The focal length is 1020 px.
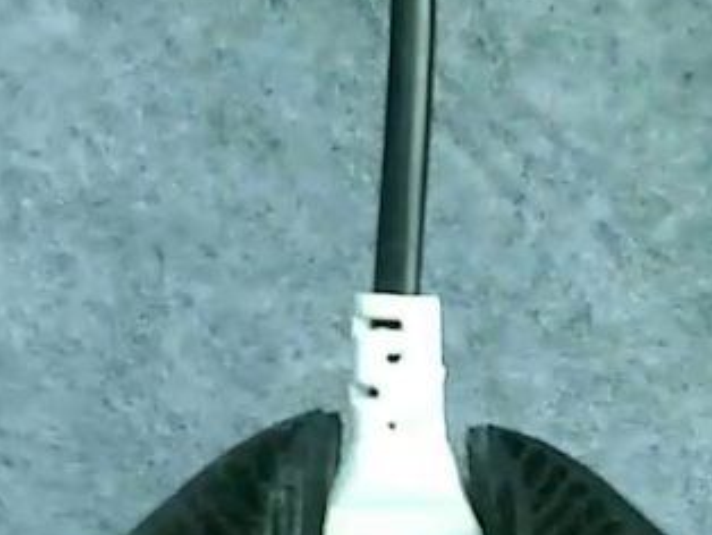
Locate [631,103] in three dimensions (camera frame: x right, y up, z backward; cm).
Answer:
(4.5, 2.7, -16.2)

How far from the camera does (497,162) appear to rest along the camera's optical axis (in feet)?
0.546

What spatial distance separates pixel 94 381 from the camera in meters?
0.181

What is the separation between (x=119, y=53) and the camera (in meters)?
0.174

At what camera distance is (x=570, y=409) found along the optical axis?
6.62 inches

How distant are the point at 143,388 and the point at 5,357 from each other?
24mm

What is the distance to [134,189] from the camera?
0.578 ft

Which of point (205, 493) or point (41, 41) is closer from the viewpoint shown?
point (205, 493)

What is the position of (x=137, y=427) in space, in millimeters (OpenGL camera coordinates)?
(-37, -27, -180)

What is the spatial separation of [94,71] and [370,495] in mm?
96

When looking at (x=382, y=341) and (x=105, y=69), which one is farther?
(x=105, y=69)

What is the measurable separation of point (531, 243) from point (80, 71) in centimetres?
8.1

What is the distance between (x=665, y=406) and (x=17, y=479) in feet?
0.366

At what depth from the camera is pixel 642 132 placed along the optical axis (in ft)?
0.532

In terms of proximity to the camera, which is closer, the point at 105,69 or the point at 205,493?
the point at 205,493

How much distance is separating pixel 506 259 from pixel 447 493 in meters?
0.063

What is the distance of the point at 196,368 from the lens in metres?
0.178

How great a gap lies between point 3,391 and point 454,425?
0.078 metres

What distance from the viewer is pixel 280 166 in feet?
0.564

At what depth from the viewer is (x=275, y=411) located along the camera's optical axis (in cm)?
17.6

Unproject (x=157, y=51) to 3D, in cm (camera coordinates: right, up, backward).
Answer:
(-3.3, 3.6, -17.3)
